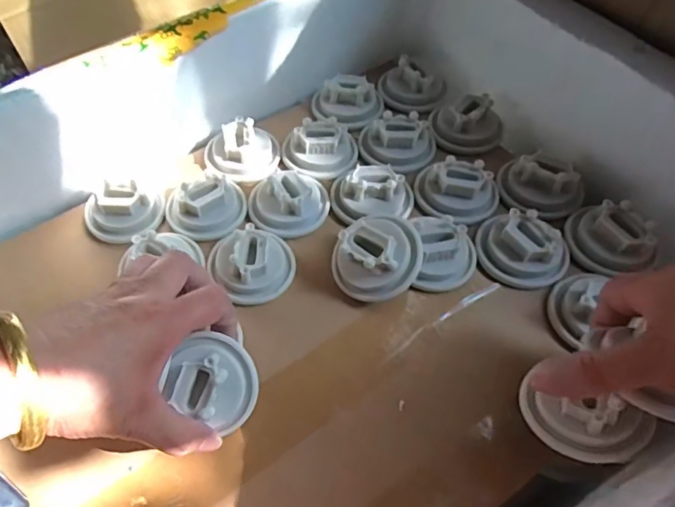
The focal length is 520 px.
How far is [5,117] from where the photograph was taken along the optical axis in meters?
0.339

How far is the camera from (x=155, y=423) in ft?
0.840

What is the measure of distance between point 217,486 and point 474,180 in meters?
0.293

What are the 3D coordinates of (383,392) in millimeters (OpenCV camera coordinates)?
(28, 91, 340)

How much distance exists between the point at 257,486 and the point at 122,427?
0.096 meters

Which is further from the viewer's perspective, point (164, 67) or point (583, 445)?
point (164, 67)

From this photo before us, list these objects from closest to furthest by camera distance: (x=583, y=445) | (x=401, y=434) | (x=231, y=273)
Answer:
(x=583, y=445), (x=401, y=434), (x=231, y=273)

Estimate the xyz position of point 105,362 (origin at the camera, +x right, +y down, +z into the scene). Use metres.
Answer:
(-0.113, 0.053, 0.236)

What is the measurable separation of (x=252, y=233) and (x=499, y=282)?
0.184m

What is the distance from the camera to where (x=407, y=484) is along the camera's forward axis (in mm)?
308

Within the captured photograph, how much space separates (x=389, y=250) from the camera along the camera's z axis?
354mm

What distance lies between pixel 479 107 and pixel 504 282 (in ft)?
0.540

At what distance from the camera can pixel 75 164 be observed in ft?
1.311

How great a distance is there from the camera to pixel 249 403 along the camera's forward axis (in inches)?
12.10

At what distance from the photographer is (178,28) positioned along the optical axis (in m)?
0.382

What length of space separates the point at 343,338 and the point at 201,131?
0.743 ft

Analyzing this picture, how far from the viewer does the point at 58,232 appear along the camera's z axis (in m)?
0.396

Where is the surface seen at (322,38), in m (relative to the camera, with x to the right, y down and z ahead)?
(-0.016, -0.189, 0.474)

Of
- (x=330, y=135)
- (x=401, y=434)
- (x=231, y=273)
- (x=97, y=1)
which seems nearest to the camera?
(x=401, y=434)

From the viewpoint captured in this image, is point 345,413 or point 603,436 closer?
point 603,436

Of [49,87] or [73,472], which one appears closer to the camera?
[73,472]

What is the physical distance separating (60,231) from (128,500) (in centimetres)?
22.5

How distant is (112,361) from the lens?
239 millimetres
